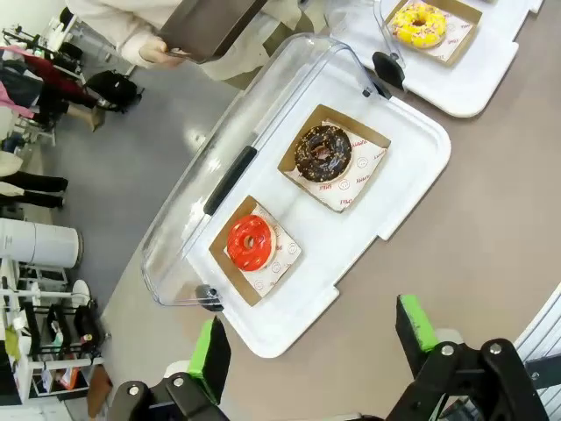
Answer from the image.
### What distance is pixel (149, 128) from the camera at? Answer in mm.
About 2261 millimeters.

### What distance is pixel (56, 194) from the camera at? Answer in mm.
About 3141 millimeters.

### What distance is pixel (519, 17) from the camera at? Answer in mm.
About 348 millimeters.

### What distance is pixel (333, 269) from the camera at? Answer in mm.
About 471 millimeters.

### What distance is pixel (457, 93) from the camera at? Answer in mm.
About 398 millimeters.

### What distance is pixel (286, 210) from the camera at? Answer in mm.
About 527 millimeters.

### Where along the depth axis is pixel (282, 113), counting from the camera? Answer in mm.
Around 341 millimeters.

### how far is it pixel (149, 128) to pixel (286, 210)
Answer in mm.
Somewhere around 2116 millimeters.

